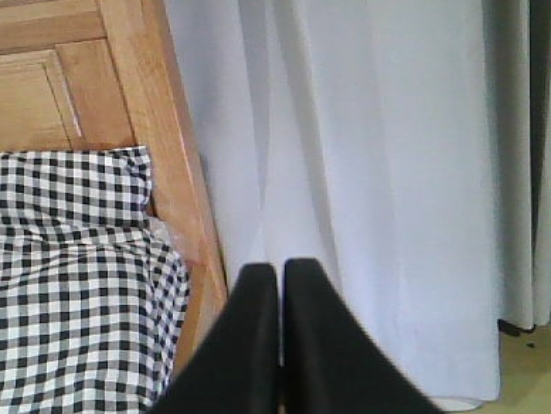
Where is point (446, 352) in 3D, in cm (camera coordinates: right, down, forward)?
(26.6, 22.4, 113.0)

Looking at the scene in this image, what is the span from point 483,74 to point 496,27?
0.12 meters

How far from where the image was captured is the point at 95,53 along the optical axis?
83.0 centimetres

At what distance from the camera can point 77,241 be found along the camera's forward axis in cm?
84.1

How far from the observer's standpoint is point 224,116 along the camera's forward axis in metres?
0.99

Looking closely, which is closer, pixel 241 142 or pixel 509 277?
pixel 241 142

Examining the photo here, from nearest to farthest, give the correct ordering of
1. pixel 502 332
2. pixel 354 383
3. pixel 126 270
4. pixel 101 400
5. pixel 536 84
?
pixel 354 383 < pixel 101 400 < pixel 126 270 < pixel 536 84 < pixel 502 332

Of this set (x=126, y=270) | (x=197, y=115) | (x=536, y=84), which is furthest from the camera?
(x=536, y=84)

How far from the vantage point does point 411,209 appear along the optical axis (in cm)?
102.1

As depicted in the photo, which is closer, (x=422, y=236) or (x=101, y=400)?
(x=101, y=400)

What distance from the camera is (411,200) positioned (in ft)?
3.33

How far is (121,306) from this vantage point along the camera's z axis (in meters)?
0.75

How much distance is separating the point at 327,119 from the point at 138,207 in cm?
27.0

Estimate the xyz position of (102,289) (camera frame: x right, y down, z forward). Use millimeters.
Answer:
(-183, 87, 761)

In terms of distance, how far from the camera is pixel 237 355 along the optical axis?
8.9 cm

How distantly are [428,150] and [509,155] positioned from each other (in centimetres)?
19.8

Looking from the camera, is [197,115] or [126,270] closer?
[126,270]

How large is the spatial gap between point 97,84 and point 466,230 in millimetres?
555

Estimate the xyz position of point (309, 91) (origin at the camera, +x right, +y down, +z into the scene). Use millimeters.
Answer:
(44, -149, 899)

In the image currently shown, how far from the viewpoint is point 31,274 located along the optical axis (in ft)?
2.54

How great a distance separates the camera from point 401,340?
1.12 m

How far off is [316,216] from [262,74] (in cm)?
21.8

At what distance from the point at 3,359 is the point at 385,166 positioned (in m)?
0.55
